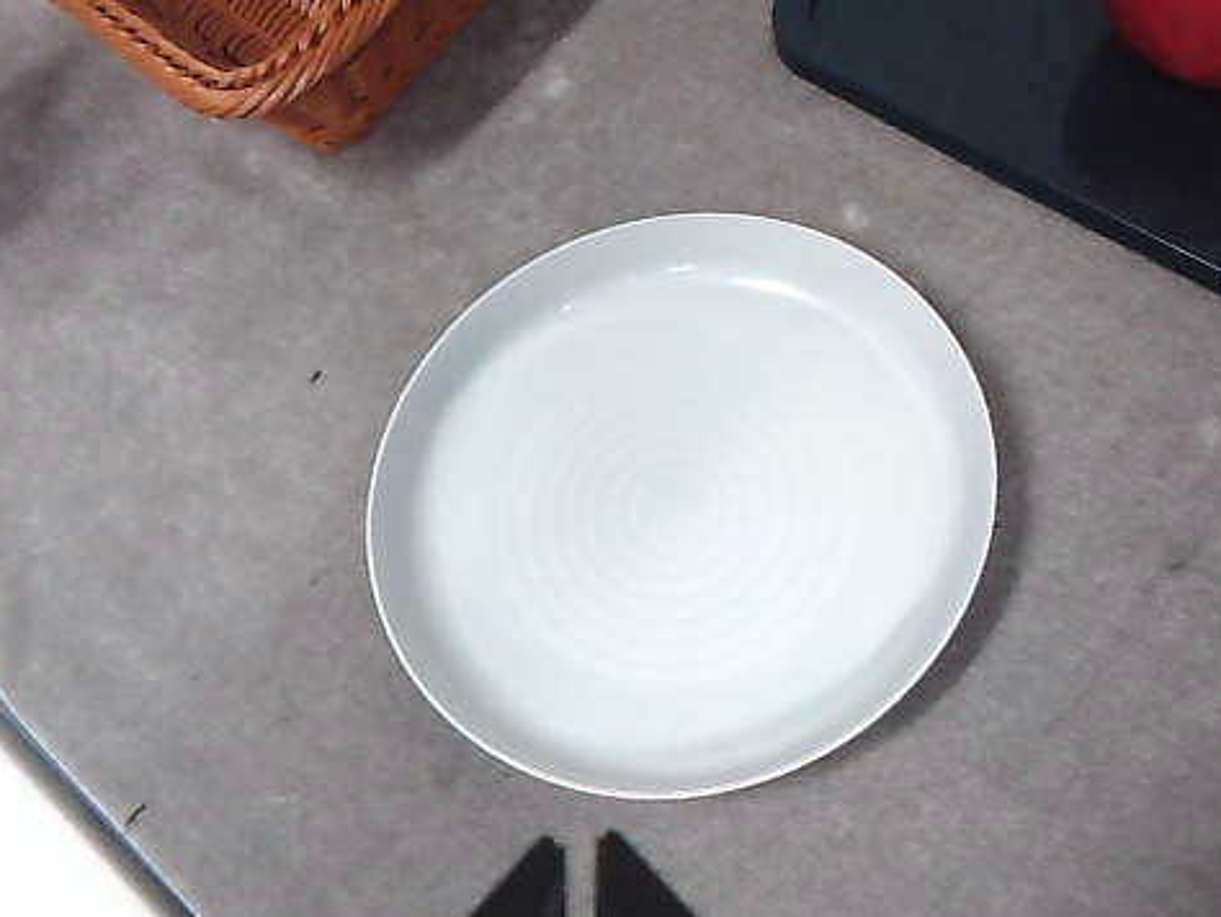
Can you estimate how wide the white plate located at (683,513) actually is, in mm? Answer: ~185 mm
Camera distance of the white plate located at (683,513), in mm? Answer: ~352 mm
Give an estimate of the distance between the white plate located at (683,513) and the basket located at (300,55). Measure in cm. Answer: ~19.6 cm
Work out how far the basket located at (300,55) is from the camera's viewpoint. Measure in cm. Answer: ~38.0 cm
